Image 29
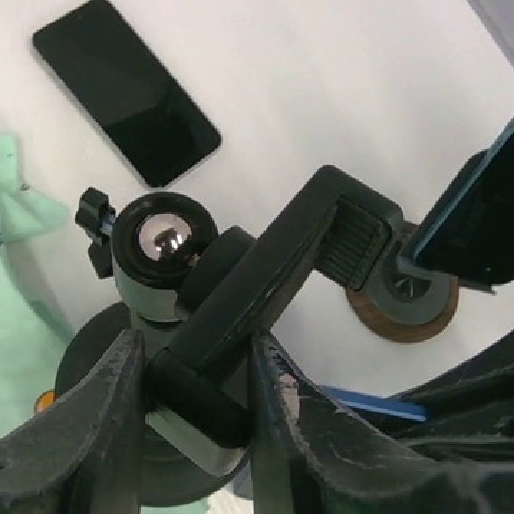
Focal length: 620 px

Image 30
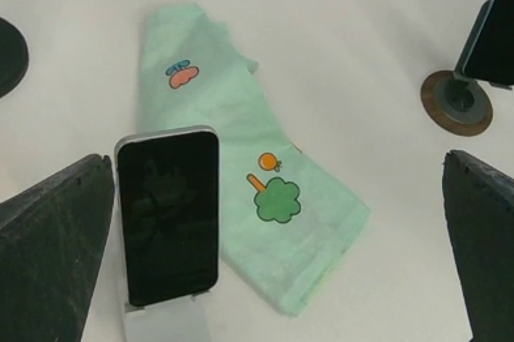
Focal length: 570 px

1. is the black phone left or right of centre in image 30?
left
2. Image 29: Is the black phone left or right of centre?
left
